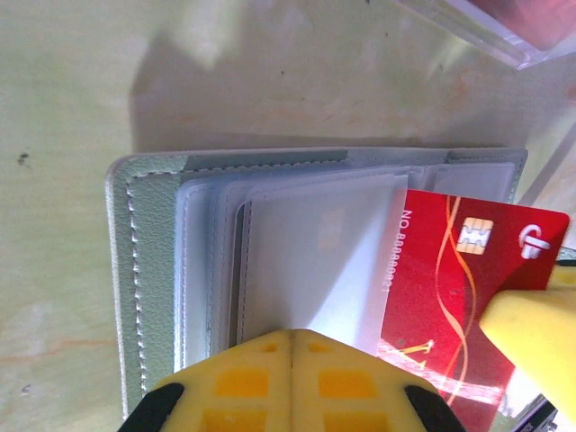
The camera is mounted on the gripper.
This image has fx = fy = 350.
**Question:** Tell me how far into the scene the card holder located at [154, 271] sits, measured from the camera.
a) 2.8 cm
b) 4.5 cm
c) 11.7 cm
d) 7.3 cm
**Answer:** d

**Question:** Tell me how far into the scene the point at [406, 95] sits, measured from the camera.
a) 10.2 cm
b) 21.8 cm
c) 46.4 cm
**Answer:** a

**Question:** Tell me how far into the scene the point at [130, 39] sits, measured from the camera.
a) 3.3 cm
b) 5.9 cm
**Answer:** b

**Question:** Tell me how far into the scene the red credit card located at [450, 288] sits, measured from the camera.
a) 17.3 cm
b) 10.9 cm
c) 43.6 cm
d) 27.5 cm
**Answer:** b

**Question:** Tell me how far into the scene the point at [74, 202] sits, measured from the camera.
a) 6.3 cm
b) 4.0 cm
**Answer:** a

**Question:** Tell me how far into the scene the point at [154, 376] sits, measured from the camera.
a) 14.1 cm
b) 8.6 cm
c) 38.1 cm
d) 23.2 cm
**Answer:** b

